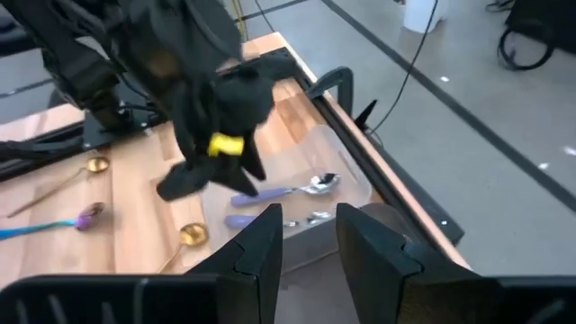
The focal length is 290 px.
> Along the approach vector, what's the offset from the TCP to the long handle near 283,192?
30.1 cm more.
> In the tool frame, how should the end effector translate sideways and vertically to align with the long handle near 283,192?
Move 1.5 cm left and 14.0 cm down.
